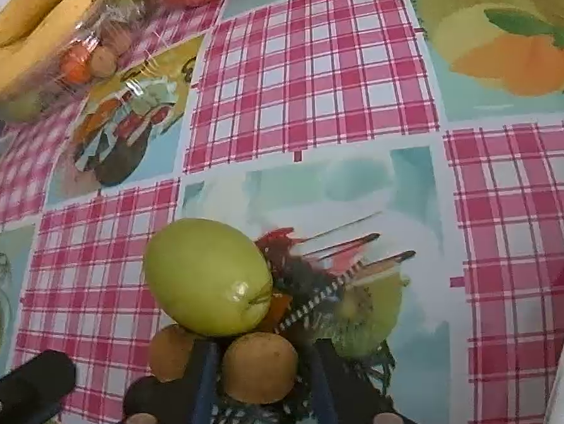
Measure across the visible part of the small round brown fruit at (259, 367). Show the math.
True size ≈ 2.4 cm
Opposite edges: (259, 332), (259, 404)
Size in pixels = 404 - 332 = 72 px
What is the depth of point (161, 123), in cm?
21.2
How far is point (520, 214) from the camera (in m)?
0.11
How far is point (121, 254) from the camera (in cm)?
18.9
